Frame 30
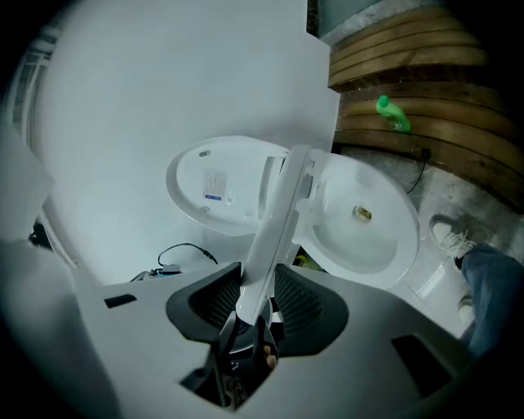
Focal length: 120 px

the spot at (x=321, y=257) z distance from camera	367 mm.
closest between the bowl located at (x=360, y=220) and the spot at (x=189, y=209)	The bowl located at (x=360, y=220).
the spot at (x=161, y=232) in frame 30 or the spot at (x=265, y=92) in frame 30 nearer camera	The spot at (x=265, y=92) in frame 30.
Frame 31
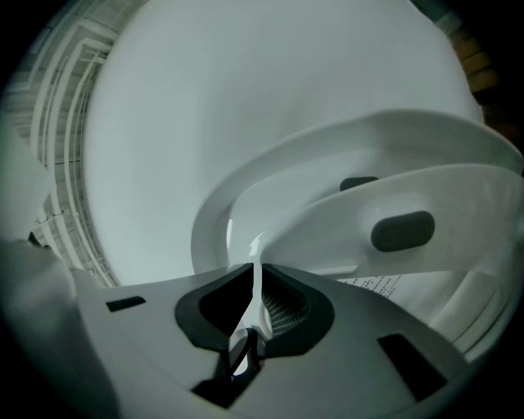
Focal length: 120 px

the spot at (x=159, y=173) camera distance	224 mm.
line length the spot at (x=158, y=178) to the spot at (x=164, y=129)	113 mm.
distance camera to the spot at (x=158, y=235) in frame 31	253 mm.
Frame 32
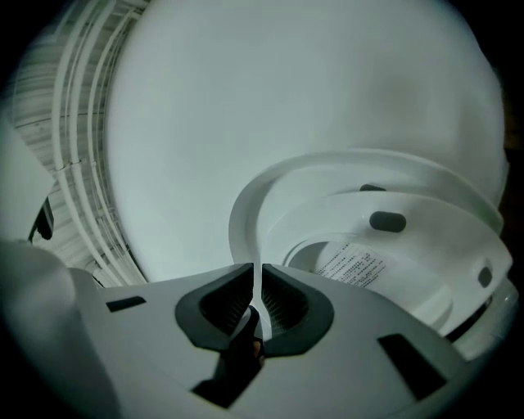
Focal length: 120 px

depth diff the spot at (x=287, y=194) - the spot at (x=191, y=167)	-64 mm.
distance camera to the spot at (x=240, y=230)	227 mm.
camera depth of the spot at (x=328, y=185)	155 mm.
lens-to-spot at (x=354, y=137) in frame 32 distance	141 mm.
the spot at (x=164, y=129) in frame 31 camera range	205 mm.
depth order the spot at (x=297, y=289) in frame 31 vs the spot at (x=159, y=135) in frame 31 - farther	The spot at (x=159, y=135) in frame 31.
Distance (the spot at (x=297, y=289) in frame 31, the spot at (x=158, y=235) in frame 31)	339 mm.
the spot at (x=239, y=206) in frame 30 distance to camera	568 mm.
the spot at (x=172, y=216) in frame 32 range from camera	333 mm.
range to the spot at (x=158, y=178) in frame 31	227 mm.
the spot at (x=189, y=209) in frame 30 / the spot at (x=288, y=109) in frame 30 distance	694 mm.
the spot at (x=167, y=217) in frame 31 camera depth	232 mm.
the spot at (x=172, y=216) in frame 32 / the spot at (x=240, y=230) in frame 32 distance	261 mm.
